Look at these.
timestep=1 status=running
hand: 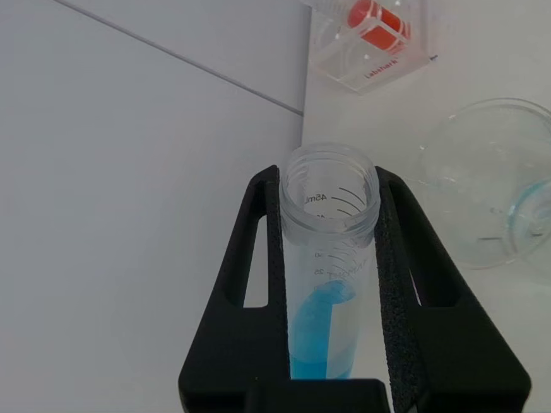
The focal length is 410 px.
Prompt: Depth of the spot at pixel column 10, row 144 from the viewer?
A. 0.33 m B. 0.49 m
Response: A

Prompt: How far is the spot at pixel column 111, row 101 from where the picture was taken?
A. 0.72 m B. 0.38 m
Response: B

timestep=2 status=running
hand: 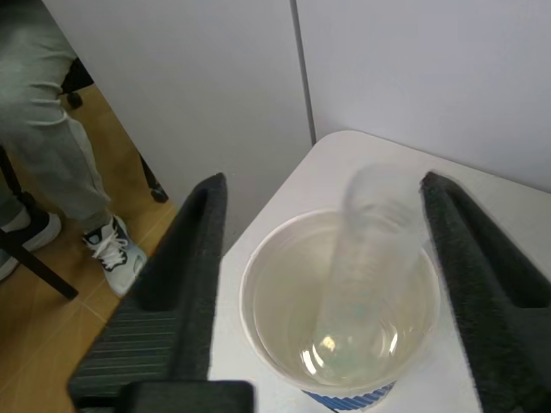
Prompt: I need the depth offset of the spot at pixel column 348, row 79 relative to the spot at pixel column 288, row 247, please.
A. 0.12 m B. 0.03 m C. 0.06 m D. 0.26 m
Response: A

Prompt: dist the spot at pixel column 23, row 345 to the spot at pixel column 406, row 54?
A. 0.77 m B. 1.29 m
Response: B

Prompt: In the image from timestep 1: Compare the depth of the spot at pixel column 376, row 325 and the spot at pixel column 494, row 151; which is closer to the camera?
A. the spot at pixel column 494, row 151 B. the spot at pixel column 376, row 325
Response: A

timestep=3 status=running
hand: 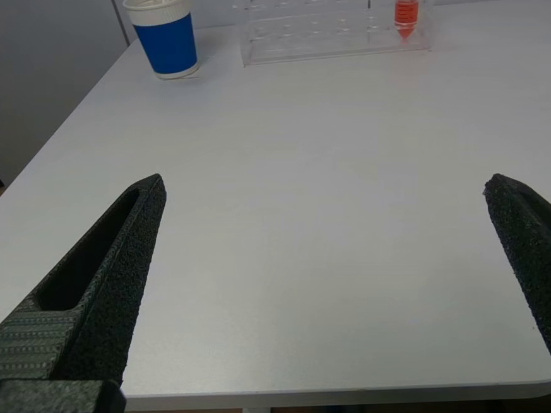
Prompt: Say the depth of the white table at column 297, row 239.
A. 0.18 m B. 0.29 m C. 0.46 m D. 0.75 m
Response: B

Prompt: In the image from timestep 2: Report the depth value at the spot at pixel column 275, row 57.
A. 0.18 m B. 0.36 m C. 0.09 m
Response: B

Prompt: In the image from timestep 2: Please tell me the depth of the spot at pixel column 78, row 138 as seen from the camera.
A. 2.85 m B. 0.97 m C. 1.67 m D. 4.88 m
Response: B

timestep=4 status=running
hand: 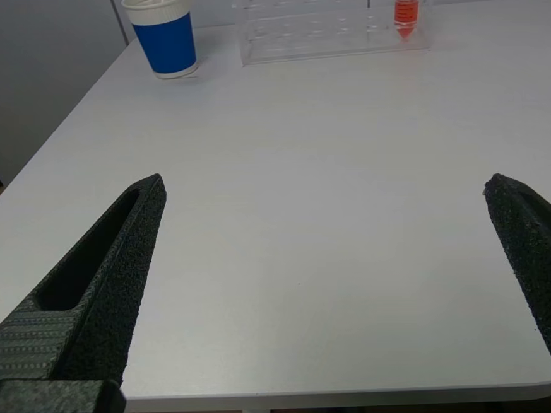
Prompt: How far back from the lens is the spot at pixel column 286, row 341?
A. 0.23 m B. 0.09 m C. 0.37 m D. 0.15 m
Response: A

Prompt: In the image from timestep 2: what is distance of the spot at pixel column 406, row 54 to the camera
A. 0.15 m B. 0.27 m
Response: B

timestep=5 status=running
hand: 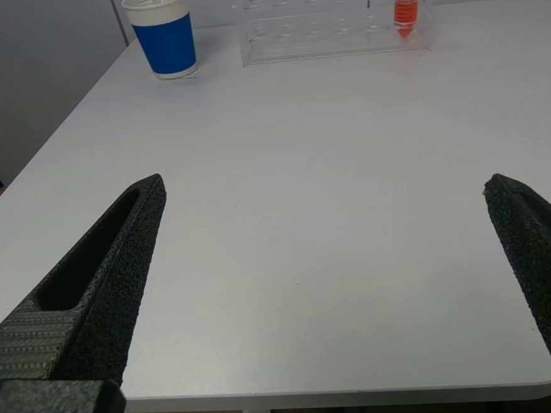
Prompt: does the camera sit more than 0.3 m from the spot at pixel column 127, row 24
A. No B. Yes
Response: B

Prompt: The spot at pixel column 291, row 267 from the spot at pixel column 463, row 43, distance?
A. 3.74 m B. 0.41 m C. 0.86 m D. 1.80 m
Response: B

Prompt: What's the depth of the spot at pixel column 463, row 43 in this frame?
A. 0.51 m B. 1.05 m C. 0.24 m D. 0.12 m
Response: A

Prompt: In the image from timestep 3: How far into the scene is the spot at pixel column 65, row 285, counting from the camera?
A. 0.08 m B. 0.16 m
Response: A

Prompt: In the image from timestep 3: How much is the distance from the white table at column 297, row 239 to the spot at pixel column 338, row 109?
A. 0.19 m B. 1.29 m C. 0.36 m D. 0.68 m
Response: A

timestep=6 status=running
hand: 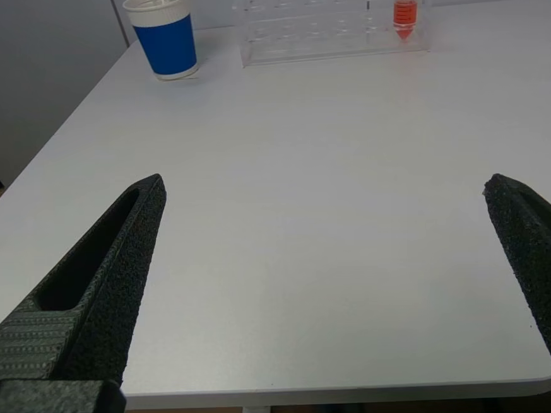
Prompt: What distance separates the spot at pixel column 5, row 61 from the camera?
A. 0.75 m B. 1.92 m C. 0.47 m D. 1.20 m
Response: A

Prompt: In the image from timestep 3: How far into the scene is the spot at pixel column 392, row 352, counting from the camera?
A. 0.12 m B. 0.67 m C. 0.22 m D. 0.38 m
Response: C

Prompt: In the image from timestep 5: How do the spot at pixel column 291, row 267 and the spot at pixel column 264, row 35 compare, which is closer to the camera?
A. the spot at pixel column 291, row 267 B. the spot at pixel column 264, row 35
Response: A

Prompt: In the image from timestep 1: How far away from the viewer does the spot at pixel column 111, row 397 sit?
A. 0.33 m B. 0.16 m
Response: A

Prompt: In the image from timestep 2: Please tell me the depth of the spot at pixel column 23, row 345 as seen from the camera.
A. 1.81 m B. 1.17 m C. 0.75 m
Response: B

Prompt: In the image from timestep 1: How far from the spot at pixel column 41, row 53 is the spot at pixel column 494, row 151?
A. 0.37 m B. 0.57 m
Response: A

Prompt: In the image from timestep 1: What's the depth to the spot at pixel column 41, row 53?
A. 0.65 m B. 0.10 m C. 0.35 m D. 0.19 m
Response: C

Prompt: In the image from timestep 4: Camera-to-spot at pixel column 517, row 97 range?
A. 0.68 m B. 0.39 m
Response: B

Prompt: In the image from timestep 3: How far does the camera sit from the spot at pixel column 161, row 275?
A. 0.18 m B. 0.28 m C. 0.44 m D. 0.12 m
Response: B

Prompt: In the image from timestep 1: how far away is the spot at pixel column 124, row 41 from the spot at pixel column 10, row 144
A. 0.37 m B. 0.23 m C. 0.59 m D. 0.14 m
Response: D

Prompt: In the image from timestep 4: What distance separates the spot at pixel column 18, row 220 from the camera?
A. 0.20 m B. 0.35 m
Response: B

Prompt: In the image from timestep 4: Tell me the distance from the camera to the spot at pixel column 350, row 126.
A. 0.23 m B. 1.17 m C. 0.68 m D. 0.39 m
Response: D

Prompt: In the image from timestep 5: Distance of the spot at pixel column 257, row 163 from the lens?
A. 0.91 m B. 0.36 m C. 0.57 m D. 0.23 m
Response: B

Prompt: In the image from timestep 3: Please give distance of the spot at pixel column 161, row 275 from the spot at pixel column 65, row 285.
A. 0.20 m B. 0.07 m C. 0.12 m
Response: A

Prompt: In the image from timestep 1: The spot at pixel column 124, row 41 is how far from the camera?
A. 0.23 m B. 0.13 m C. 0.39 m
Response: C

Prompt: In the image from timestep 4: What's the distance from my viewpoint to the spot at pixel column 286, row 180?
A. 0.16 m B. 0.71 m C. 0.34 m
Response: C

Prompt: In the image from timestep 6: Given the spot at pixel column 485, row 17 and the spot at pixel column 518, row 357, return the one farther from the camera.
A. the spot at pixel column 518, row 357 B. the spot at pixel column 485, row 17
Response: B

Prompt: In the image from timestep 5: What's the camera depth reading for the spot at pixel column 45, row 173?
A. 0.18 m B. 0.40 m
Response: B

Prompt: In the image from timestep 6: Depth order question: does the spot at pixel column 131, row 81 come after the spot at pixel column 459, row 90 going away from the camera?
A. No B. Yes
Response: B

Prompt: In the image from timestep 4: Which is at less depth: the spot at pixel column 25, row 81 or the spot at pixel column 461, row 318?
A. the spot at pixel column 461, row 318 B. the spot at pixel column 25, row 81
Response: A

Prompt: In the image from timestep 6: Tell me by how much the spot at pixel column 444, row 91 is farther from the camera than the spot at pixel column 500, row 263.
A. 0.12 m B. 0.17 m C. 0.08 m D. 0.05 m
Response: B

